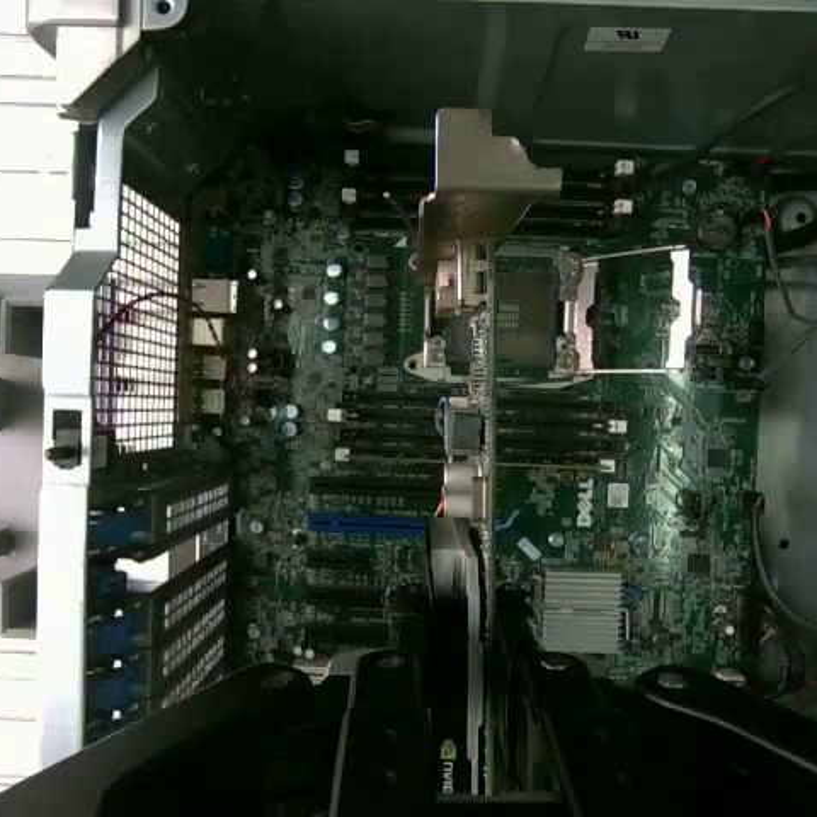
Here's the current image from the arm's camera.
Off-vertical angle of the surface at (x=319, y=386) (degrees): 88°
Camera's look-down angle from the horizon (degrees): 87°
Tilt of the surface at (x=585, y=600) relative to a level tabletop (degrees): 3°
